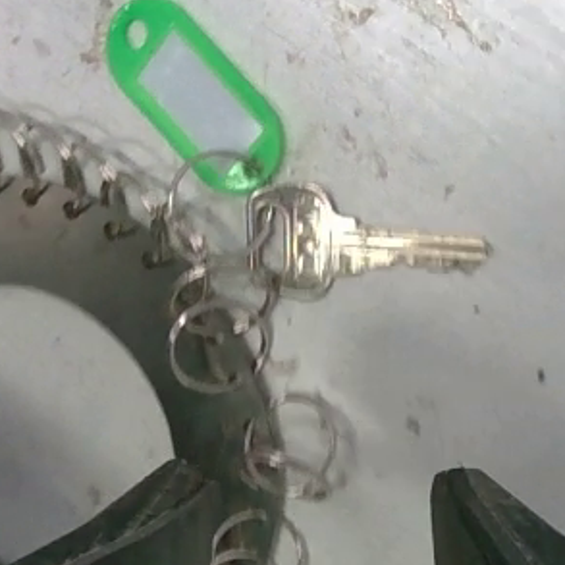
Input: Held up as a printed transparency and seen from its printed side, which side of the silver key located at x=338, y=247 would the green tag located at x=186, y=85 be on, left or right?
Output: left
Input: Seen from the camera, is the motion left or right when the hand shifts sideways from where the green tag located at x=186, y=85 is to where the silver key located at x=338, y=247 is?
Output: right
